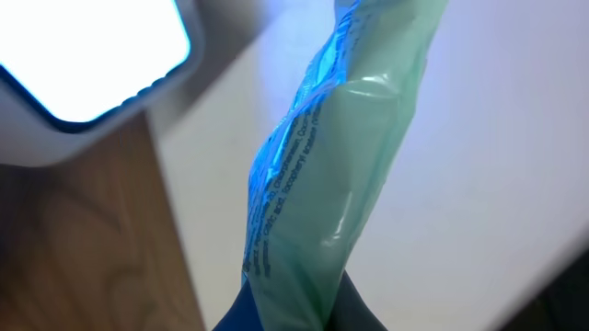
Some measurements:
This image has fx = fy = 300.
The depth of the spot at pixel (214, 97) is 24.9 cm.
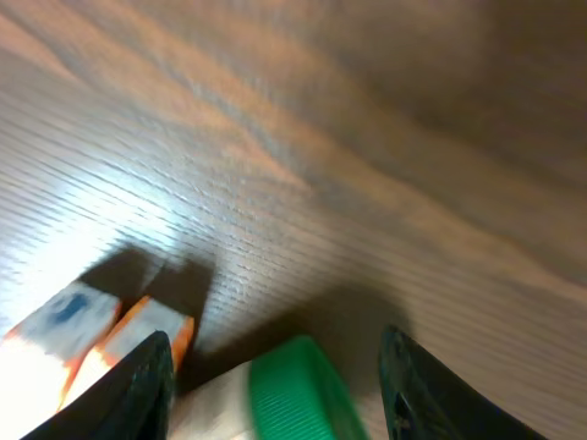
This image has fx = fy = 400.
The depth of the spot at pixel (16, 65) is 14.9 cm.
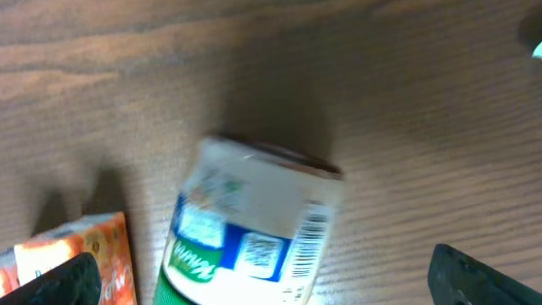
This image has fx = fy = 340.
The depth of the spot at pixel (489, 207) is 17.7 cm.
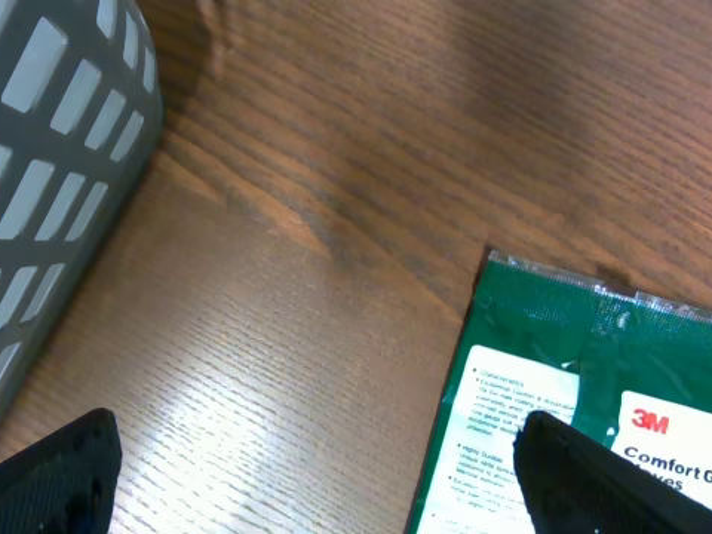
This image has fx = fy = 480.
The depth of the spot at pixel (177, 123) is 23.4 cm.
